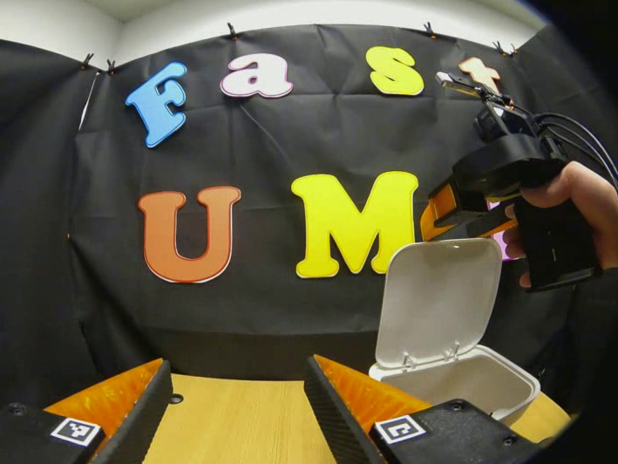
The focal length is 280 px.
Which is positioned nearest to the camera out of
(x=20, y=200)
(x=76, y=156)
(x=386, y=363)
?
(x=386, y=363)

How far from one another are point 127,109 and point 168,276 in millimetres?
676

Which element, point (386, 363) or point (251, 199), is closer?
point (386, 363)

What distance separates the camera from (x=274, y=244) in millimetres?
706

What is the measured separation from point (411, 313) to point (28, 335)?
36.14 inches

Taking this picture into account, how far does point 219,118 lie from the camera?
0.743m

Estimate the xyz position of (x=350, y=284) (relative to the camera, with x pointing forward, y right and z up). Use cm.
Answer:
(71.4, 11.3, -15.3)

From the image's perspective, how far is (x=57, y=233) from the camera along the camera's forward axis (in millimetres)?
582

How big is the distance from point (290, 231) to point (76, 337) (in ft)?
2.514

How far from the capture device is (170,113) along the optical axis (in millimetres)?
743

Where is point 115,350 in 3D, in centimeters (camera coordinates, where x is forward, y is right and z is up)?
(67.6, -61.3, -44.7)

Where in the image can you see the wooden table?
(228,460)

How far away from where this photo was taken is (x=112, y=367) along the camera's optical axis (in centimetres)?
67.5

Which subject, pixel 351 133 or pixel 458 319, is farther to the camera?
pixel 351 133

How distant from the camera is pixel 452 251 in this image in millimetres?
327

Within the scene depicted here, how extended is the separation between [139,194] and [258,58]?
64.3 cm

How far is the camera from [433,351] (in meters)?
0.340

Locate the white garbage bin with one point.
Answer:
(472, 381)

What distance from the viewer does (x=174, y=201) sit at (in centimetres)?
71.4
